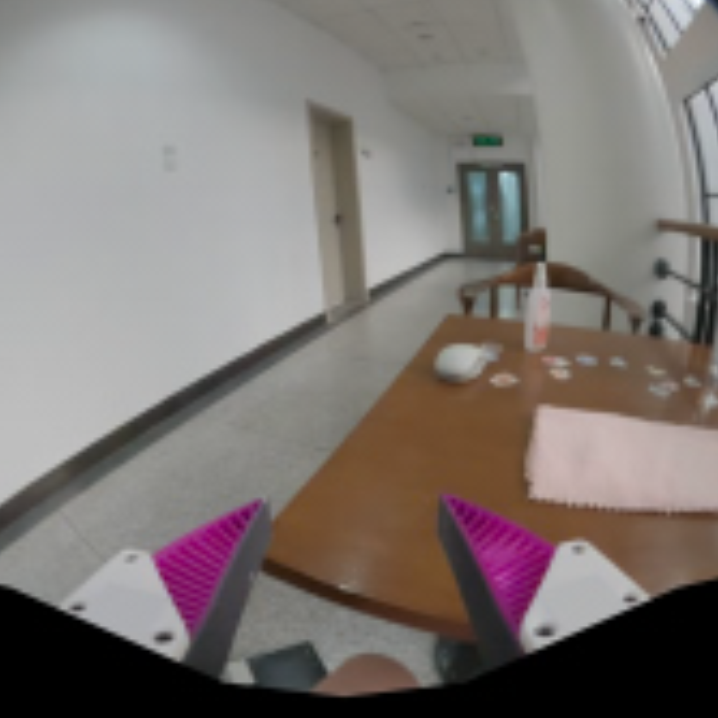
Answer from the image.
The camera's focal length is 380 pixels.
am i right that point (376, 298) is further from camera than the brown wooden table @ (401, 500)
True or false?
true
Does this frame include the pink towel? True or false?
true
Looking at this photo, what's the depth of point (591, 135)? Measure in metres. Roughly is fine. Leave out the unit.
1.2
farther from camera: point (380, 281) or the grey corridor floor @ (165, 427)?
point (380, 281)
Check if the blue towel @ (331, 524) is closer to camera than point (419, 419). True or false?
no blue towel in view
Is point (384, 492) further away from the camera than point (397, 113)? True or false?
false
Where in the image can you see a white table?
not visible
